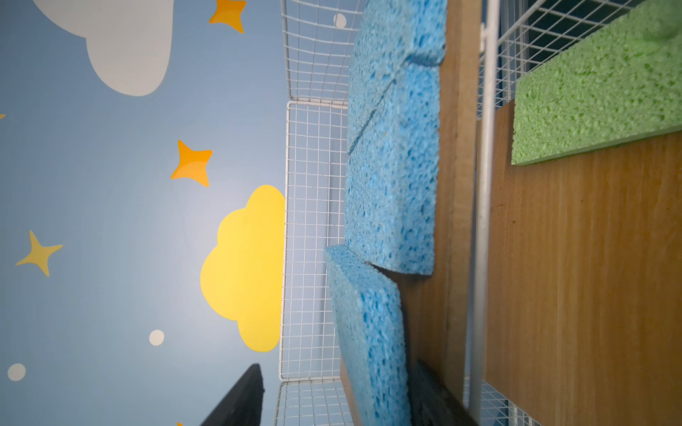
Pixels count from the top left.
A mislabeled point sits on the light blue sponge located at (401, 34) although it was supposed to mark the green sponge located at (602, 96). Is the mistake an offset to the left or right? left
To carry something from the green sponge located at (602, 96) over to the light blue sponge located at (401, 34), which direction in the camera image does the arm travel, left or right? left
